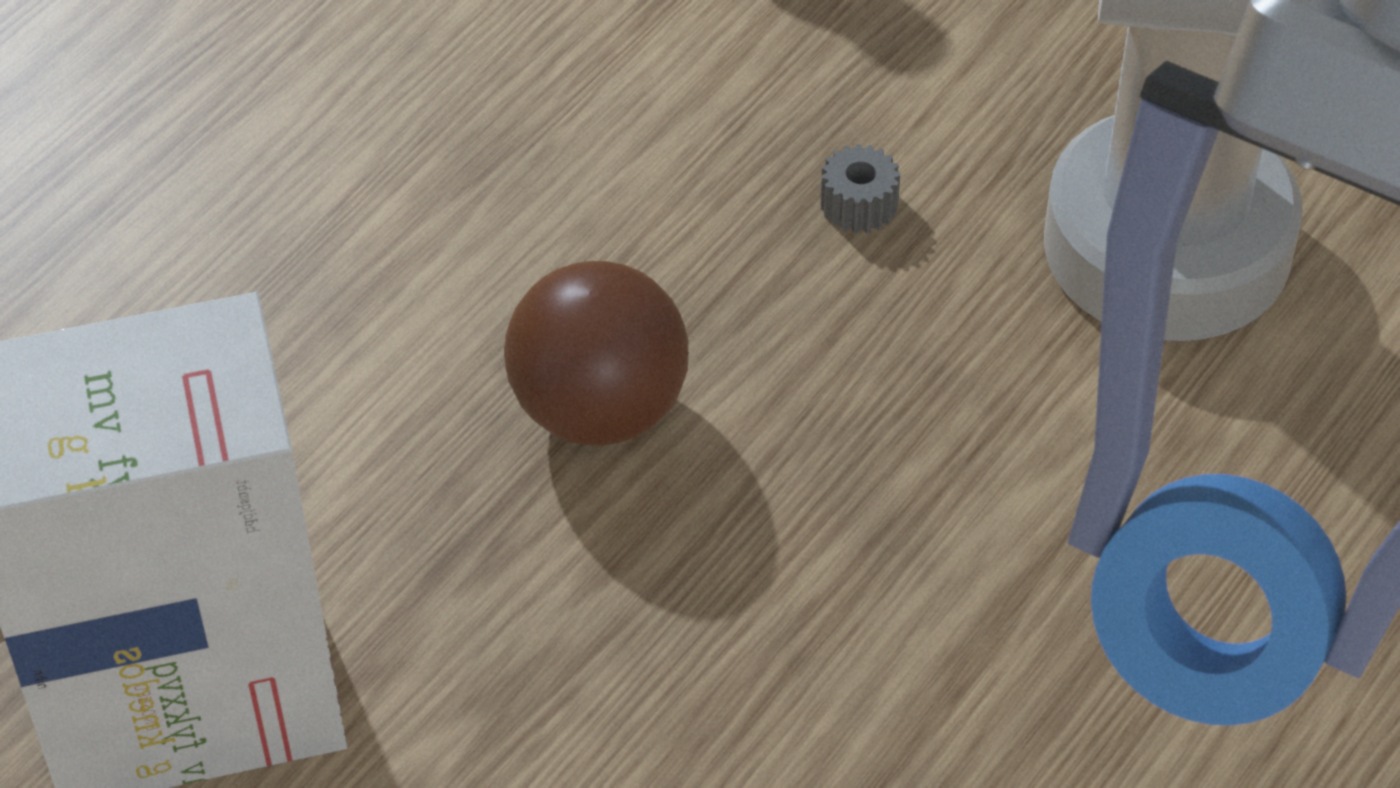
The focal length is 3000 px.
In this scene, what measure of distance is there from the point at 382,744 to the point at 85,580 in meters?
0.15

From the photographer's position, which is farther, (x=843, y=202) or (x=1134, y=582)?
(x=843, y=202)

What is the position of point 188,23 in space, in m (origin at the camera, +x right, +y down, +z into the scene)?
(-0.210, -0.152, 1.233)

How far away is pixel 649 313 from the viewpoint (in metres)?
1.06

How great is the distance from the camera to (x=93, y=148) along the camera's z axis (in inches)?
46.87

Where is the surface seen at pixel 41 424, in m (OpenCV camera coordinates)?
(-0.196, 0.009, 0.892)

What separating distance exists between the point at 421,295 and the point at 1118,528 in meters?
0.45

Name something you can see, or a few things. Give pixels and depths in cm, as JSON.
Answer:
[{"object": "gear", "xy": [860, 188], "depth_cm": 115.1}]

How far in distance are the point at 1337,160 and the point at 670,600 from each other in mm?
435

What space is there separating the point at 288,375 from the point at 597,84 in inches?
7.34

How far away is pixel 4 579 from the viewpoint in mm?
900

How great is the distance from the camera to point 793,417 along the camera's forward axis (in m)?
1.11

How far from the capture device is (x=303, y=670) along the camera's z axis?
0.98 metres

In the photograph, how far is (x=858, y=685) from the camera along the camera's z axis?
1.03 m

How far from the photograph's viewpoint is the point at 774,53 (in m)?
1.22

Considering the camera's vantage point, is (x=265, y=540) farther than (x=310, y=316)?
No

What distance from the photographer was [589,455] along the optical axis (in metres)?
1.10
